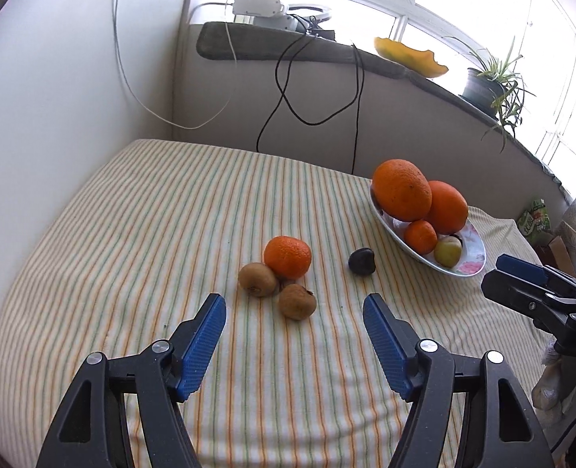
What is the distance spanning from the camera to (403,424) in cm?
12.0

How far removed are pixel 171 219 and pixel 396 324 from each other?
0.690 ft

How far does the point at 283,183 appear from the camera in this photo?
0.977 feet

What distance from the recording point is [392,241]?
0.873ft

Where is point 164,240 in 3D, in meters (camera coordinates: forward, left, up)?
(0.200, 0.109, -0.005)

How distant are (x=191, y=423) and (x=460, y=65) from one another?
1.665 metres

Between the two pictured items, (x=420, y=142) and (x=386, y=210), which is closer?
(x=386, y=210)

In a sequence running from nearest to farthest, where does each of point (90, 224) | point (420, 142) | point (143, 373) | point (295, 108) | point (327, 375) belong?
1. point (143, 373)
2. point (327, 375)
3. point (90, 224)
4. point (295, 108)
5. point (420, 142)

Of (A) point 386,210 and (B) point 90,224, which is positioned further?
(A) point 386,210

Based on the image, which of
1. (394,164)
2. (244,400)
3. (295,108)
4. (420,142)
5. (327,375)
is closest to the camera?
(244,400)

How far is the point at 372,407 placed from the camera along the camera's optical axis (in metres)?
0.130

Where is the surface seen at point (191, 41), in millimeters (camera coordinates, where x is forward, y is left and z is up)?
(351, 196, 382)

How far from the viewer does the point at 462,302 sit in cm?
21.6

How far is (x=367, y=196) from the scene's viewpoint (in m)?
0.322

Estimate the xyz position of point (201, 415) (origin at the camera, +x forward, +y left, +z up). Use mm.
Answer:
(109, 51, -106)

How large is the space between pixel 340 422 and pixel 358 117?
52.0 cm

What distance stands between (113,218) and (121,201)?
0.084 ft

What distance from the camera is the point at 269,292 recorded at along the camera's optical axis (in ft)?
0.597

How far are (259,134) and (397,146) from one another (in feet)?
1.040

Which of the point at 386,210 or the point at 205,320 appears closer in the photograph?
the point at 205,320

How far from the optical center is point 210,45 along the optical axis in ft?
1.171

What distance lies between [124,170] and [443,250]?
1.251 ft

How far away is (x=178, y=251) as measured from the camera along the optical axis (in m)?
0.194
